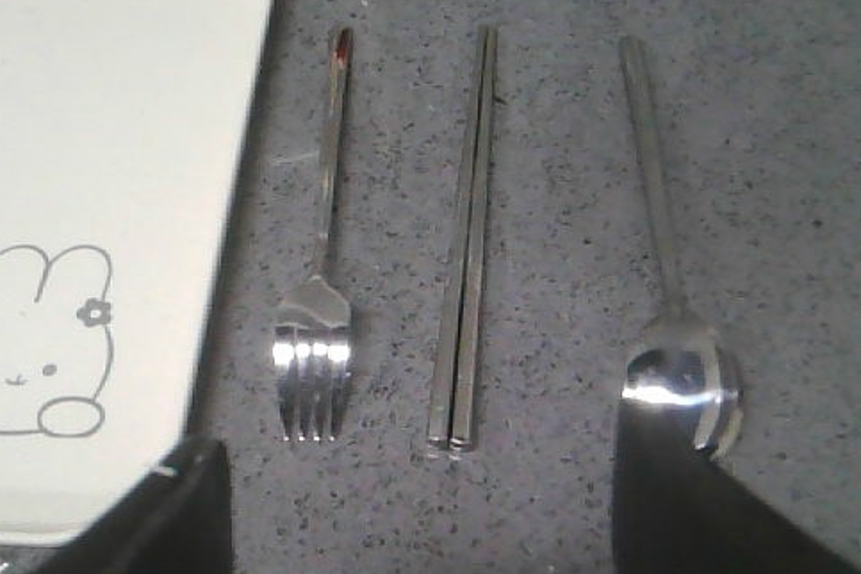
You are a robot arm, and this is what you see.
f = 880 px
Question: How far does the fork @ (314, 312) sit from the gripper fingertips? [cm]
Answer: Roughly 18 cm.

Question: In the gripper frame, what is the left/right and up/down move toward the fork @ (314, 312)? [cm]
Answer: Left: 4 cm and down: 5 cm.

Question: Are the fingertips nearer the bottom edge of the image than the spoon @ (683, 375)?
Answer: Yep.

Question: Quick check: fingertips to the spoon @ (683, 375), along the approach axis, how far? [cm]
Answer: Roughly 15 cm.

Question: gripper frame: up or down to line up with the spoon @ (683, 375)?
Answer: Down.

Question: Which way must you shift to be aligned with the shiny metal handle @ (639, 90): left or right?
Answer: Right.

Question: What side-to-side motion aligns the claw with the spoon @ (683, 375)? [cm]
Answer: Right: 8 cm.

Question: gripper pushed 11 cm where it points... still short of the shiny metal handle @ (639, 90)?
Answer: Yep.

